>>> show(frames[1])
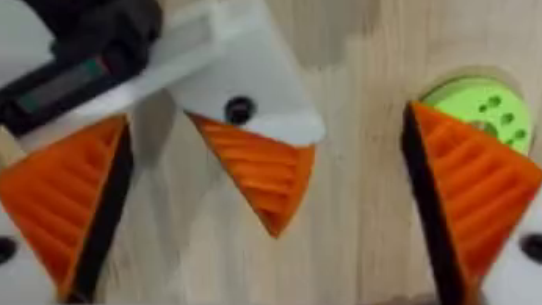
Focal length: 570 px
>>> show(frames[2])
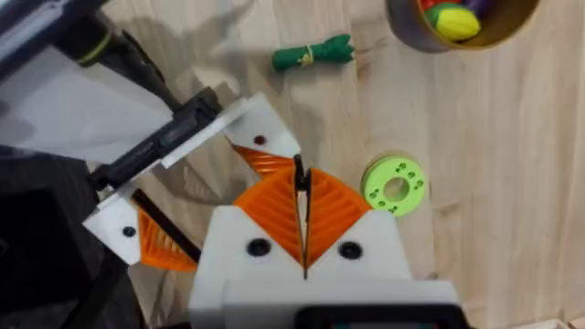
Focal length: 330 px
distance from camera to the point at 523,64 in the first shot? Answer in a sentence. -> I'd estimate 41.0 centimetres.
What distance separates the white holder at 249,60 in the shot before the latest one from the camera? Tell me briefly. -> 18.0 centimetres from the camera.
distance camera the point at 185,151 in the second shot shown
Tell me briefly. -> Roughly 23.6 centimetres.
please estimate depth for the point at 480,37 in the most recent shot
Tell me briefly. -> Maybe 37.2 centimetres.
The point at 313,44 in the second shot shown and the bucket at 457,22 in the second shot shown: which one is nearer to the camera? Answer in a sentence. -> The bucket at 457,22 in the second shot shown is closest.
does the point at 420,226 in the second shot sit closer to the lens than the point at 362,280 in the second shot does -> no
